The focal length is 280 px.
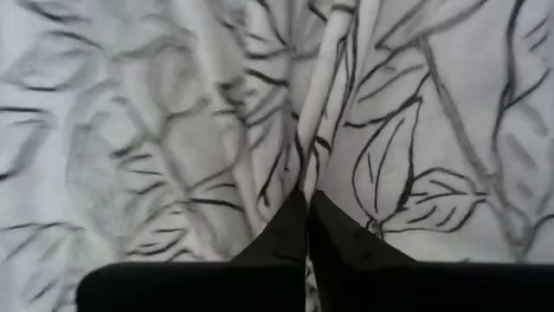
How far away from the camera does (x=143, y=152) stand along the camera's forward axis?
0.377 feet

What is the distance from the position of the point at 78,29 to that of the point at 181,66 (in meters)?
0.042

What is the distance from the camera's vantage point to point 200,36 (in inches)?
4.26

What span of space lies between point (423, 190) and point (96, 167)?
0.134 m

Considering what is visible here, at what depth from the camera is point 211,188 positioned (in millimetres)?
116

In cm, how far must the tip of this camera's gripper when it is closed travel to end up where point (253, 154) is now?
2.8

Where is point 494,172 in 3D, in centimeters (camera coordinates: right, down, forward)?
(8.4, 0.6, 10.7)

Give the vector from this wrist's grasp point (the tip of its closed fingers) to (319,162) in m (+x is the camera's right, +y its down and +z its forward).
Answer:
(0.006, -0.017, 0.001)

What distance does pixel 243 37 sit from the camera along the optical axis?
10.8cm

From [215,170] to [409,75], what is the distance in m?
0.084

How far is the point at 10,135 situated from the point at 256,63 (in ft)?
0.349

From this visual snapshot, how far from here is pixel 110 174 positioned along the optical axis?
0.117 metres

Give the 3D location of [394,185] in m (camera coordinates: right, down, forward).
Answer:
(0.046, 0.011, 0.111)

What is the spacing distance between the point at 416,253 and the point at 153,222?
11.0 cm

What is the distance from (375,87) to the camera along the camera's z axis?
0.355 feet

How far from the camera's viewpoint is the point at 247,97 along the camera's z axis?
11.0 centimetres

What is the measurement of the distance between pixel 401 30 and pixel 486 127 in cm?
4.9

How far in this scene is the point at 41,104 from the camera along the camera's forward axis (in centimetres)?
11.3

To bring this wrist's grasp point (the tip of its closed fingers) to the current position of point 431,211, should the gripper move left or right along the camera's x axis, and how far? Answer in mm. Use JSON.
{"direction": "right", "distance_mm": 51}

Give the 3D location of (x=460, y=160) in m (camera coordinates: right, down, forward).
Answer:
(0.071, 0.001, 0.108)

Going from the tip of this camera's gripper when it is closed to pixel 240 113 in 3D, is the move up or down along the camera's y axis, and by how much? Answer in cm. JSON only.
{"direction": "up", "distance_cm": 3.6}

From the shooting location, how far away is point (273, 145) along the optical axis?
0.361 ft
